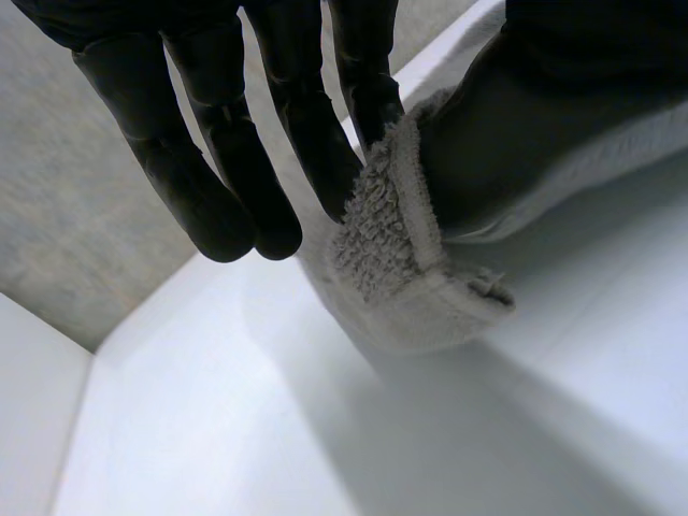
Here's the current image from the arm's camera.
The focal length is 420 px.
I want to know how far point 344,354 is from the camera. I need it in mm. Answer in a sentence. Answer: The depth is 248 mm.
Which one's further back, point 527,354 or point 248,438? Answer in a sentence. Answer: I'd go with point 248,438.
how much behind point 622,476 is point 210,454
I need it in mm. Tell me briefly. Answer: 135 mm, approximately.
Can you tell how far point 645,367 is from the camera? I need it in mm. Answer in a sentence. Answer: It's roughly 144 mm from the lens.
